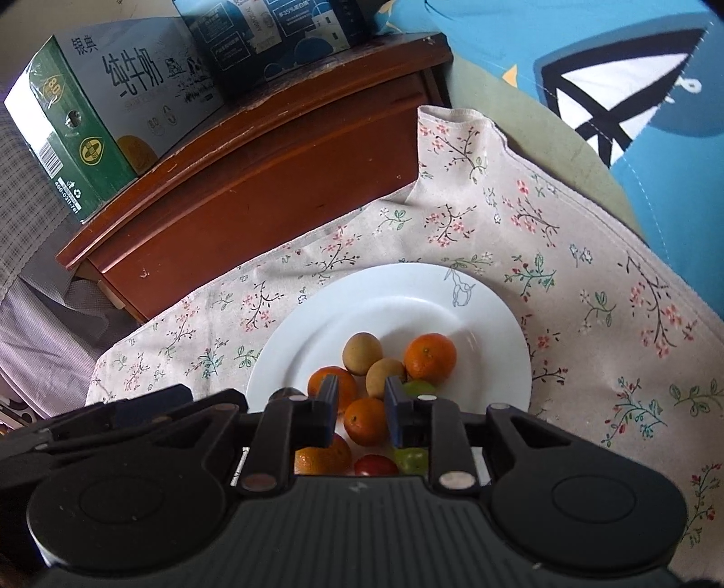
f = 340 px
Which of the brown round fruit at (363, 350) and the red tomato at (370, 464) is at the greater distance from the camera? The farther one is the brown round fruit.
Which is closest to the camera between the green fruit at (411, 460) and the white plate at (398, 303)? Going with the green fruit.
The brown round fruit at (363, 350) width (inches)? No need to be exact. About 1 inch across.
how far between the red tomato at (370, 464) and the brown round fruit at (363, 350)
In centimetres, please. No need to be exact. About 8 centimetres.
